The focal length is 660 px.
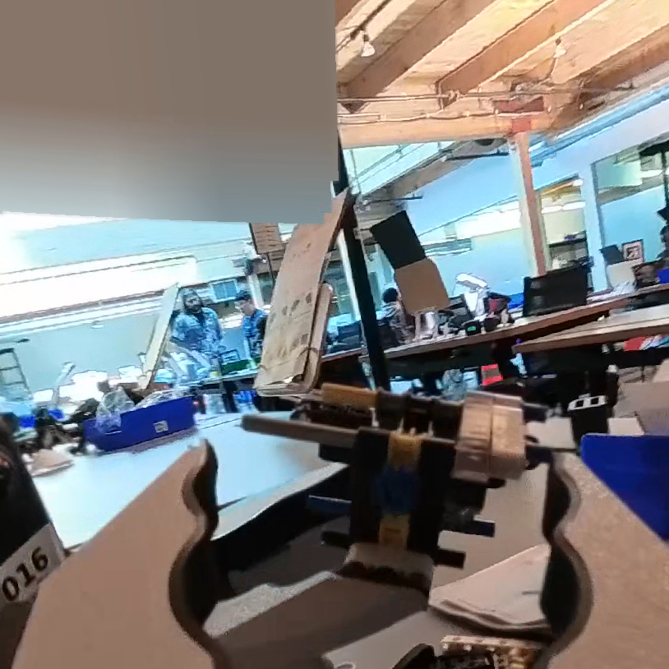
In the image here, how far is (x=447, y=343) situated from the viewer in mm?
3037

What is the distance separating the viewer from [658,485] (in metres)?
0.416

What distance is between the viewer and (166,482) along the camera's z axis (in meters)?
0.116

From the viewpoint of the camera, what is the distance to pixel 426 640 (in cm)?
40.9

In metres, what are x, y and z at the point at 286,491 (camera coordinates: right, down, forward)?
(-0.018, 0.061, 0.247)

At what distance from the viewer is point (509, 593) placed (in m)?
0.435

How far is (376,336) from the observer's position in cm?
196.8

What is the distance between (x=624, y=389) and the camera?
1.404 feet

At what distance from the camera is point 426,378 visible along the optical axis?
3.665 m

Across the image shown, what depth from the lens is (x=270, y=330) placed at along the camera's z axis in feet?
5.609
